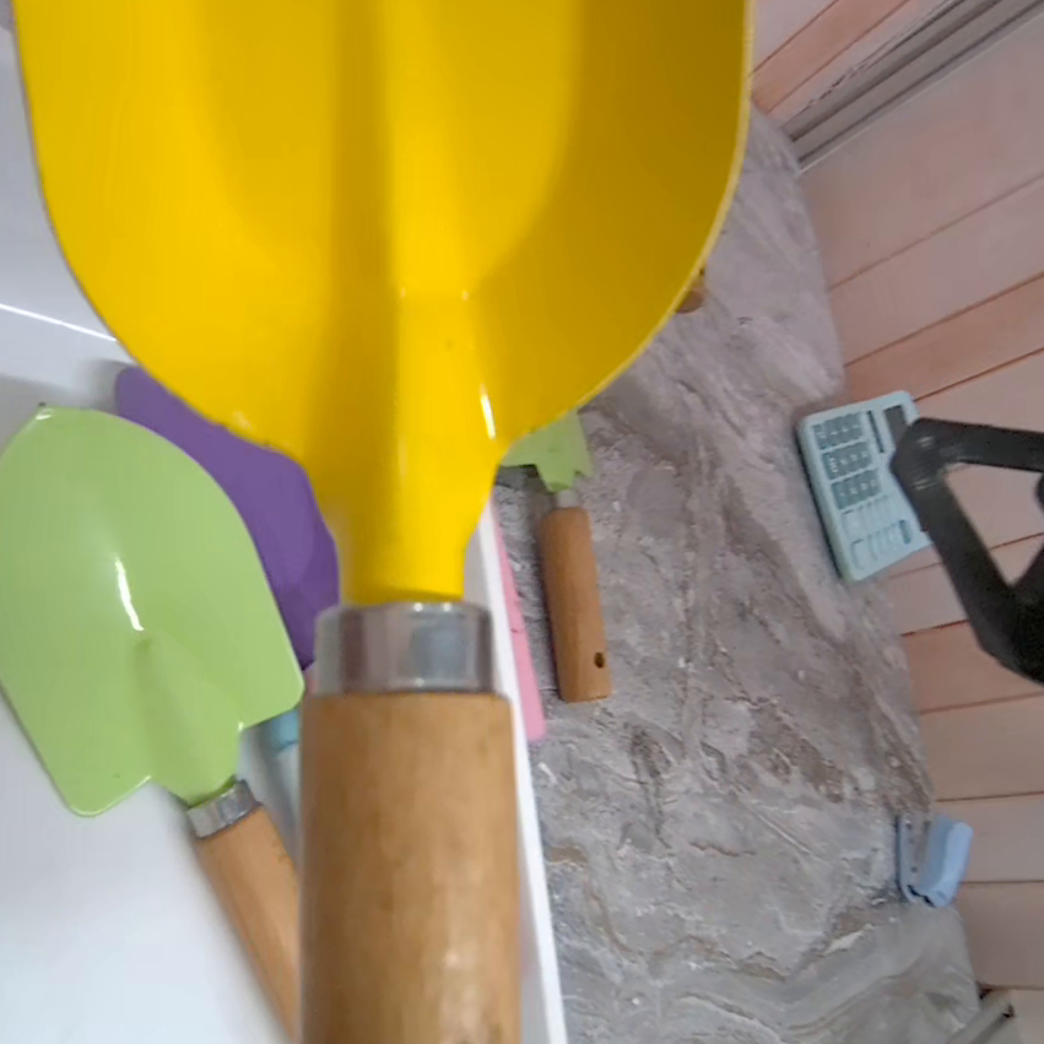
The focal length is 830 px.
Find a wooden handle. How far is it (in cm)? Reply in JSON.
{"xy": [410, 893], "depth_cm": 7.2}
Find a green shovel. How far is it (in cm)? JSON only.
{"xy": [124, 602], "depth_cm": 21.9}
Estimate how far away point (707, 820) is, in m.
0.421
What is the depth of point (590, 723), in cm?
37.3
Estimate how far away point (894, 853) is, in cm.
56.0
